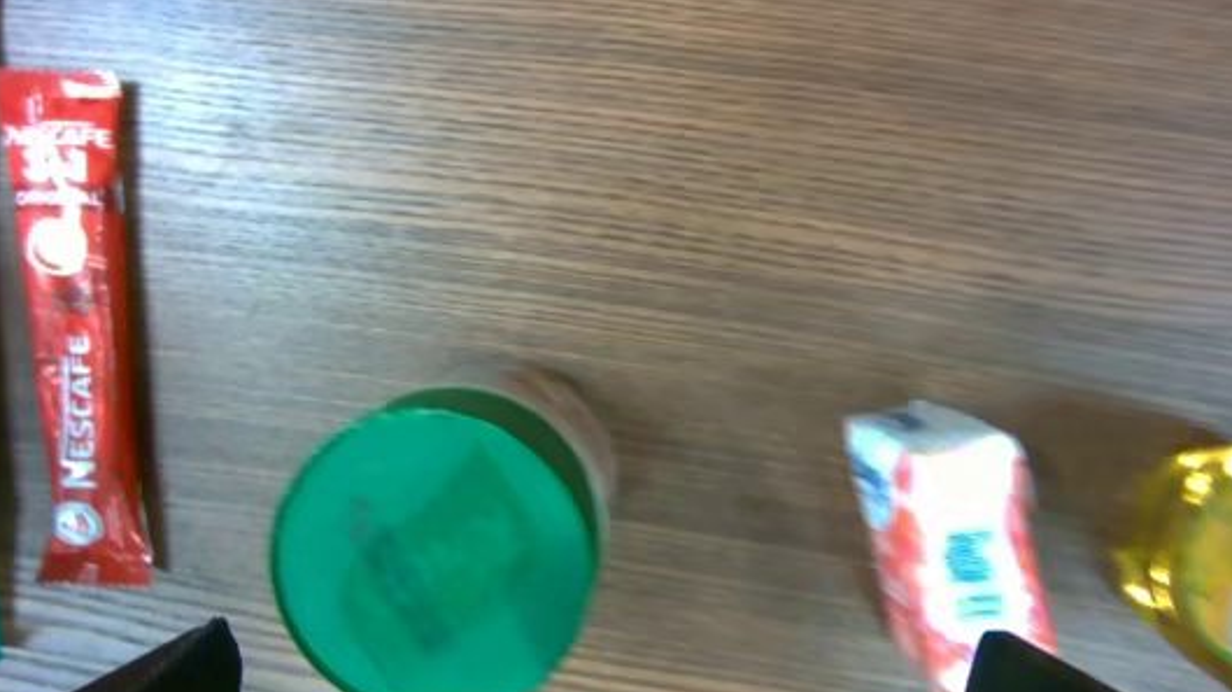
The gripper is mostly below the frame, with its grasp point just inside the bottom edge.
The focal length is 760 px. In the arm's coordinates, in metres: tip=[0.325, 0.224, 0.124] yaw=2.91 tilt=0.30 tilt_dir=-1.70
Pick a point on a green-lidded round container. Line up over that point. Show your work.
Green-lidded round container: pixel (441, 518)
Spot straight below the gripper: (616, 489)
Gap right in the image: about -0.032 m
Gap up in the image: about 0.005 m, after correcting for the viewing angle (in raw pixels, the point is below the landing spot)
Image right, in the arm's axes = (cos(yaw), sin(yaw)) = (cos(2.91), sin(2.91)) = (-0.973, 0.230)
Image up, in the arm's axes = (-sin(yaw), cos(yaw)) = (-0.230, -0.973)
Move = gap right * image right + gap up * image up = -0.032 * (-0.973, 0.230) + 0.005 * (-0.230, -0.973) = (0.030, -0.012) m
Target = tip + move = (0.325, 0.224) + (0.030, -0.012) = (0.355, 0.212) m
Length of the move = sqrt(0.030^2 + (-0.012)^2) = 0.032 m
Lined up already (within 0.02 m)? 0.032 >= 0.02, so no
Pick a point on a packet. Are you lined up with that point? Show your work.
Packet: pixel (54, 108)
Spot straight below the gripper: (616, 489)
Gap right in the image: about -0.162 m
Gap up in the image: about 0.099 m
Image right, in the arm's axes = (cos(yaw), sin(yaw)) = (cos(2.91), sin(2.91)) = (-0.973, 0.230)
Image up, in the arm's axes = (-sin(yaw), cos(yaw)) = (-0.230, -0.973)
Move = gap right * image right + gap up * image up = -0.162 * (-0.973, 0.230) + 0.099 * (-0.230, -0.973) = (0.135, -0.134) m
Target = tip + move = (0.325, 0.224) + (0.135, -0.134) = (0.460, 0.090) m
Length of the move = sqrt(0.135^2 + (-0.134)^2) = 0.190 m
Lined up (within 0.02 m)? 0.190 >= 0.02, so no
